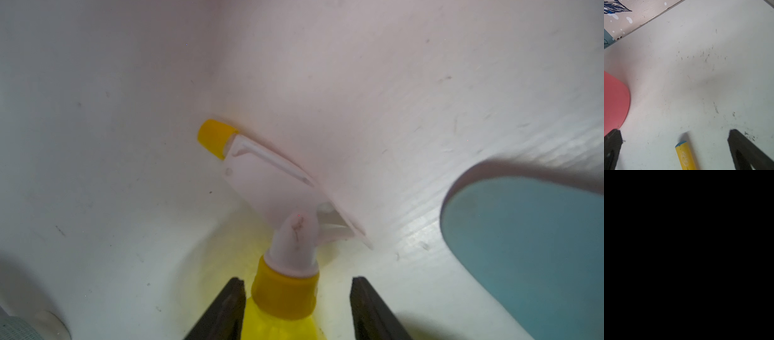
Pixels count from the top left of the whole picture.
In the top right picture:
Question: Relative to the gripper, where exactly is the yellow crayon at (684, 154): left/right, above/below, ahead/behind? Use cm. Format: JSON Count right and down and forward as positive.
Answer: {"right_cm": 1.6, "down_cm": 12.6, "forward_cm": 5.3}

